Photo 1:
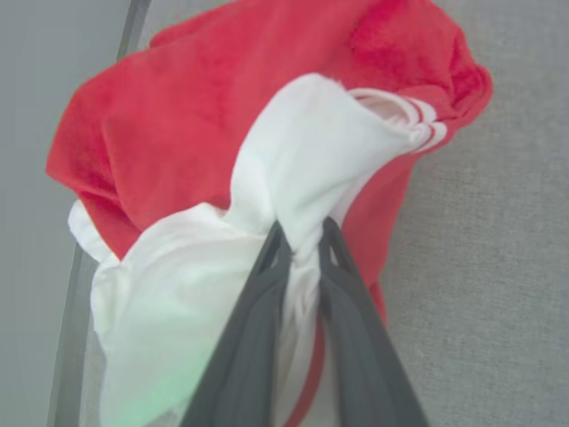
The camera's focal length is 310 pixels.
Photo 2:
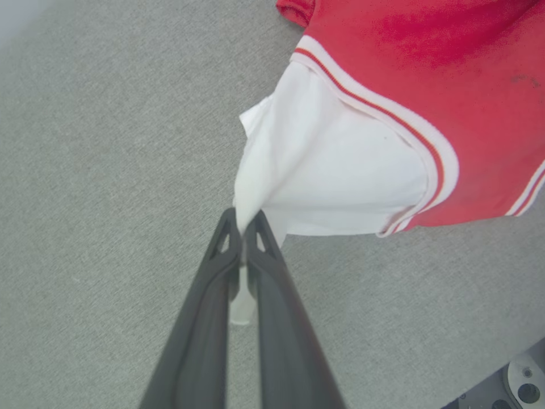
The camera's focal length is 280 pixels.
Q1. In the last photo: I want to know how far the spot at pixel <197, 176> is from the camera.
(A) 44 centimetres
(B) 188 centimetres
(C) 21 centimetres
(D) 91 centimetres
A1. C

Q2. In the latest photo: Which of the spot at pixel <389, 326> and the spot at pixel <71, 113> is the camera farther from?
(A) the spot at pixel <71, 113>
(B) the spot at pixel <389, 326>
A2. A

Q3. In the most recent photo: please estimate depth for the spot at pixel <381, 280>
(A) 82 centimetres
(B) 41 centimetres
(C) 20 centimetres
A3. C

